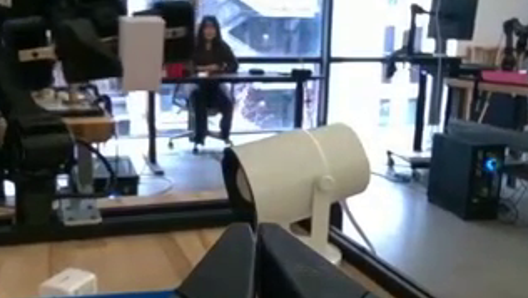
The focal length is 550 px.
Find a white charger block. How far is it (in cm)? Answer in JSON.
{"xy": [72, 282], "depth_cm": 54.5}
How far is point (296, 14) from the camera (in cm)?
449.6
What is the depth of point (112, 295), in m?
0.452
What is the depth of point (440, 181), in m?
3.415
